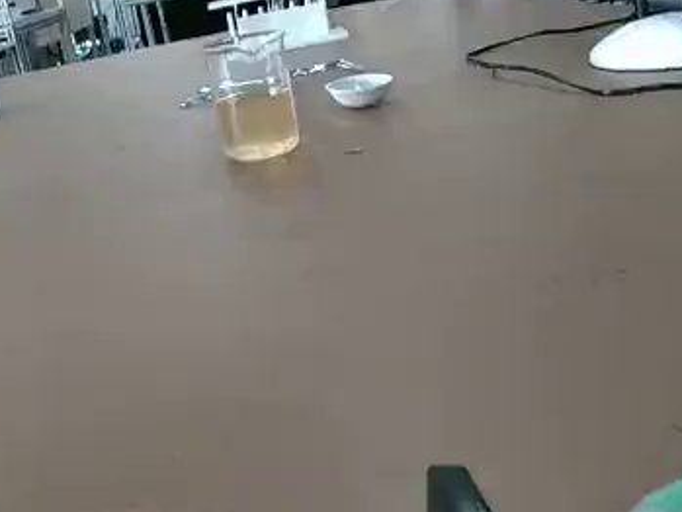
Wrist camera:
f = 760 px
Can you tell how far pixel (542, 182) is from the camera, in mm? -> 497
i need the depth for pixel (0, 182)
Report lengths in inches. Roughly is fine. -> 28
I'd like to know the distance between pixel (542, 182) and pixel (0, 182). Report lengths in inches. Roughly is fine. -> 20
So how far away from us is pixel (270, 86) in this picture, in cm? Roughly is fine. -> 63
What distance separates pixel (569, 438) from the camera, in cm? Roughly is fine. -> 27
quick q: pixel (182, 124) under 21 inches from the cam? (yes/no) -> No.
